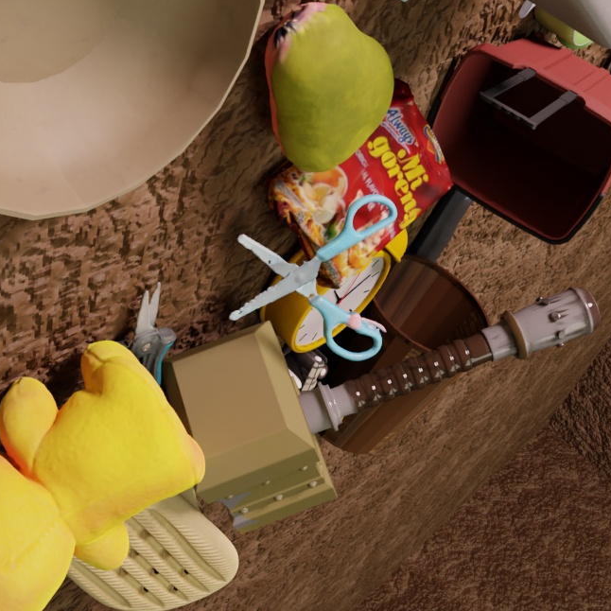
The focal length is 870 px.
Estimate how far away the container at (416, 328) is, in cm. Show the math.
Edge pixels: (453, 275), (334, 446)
True span ≈ 20.1 cm
Apparent span = √((453 - 334)² + (446 - 275)²) = 208 px
Depth = focal length × true span / apparent span = 870 × 20.1 / 208 = 84.1 cm
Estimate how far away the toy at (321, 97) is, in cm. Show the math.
Edge pixels: (322, 2), (322, 171)
True span ≈ 9.7 cm
Apparent span = 171 - 2 = 169 px
Depth = focal length × true span / apparent span = 870 × 9.7 / 169 = 49.9 cm
